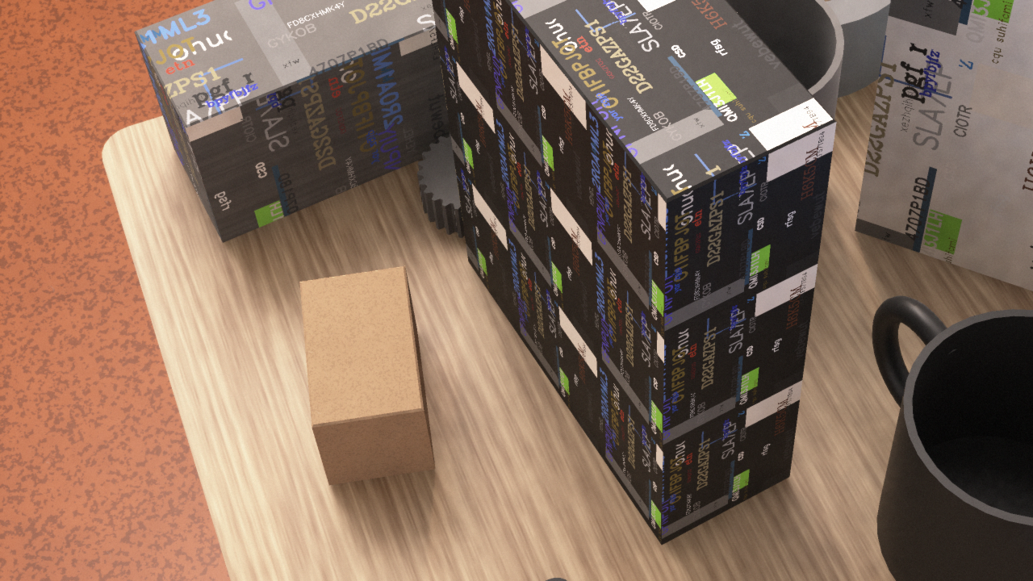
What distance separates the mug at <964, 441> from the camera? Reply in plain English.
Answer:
From the lens, the mug at <964, 441> is about 0.677 m away.
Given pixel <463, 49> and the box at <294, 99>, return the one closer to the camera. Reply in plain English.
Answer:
Between pixel <463, 49> and the box at <294, 99>, the one more in the foreground is pixel <463, 49>.
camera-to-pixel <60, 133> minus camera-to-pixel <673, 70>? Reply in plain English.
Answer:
The distance from the camera to pixel <60, 133> exceeds that to pixel <673, 70> by 1.232 m.
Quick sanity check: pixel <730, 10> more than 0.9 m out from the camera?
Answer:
no
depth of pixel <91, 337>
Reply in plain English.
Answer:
The z-distance from the camera to pixel <91, 337> is 1.602 m.
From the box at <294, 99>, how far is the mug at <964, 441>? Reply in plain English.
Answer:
The vector from the box at <294, 99> to the mug at <964, 441> has a length of 0.304 m.
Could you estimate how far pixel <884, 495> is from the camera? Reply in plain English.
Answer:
Relative to the camera, pixel <884, 495> sits at a depth of 0.643 m.
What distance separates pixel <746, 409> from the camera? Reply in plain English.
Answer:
The range from the camera to pixel <746, 409> is 0.615 m.
